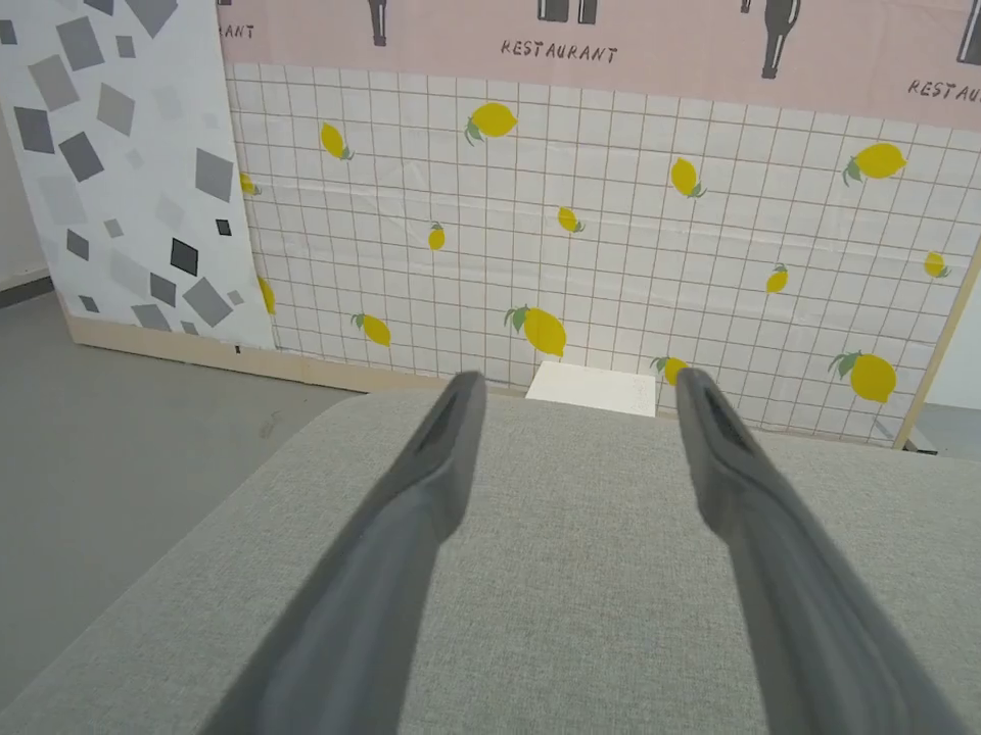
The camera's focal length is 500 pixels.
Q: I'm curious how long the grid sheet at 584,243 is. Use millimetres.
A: Approximately 1221 millimetres.
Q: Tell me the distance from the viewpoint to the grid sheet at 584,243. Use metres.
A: Roughly 0.849 metres.
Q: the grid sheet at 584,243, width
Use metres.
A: Approximately 0.454 metres.
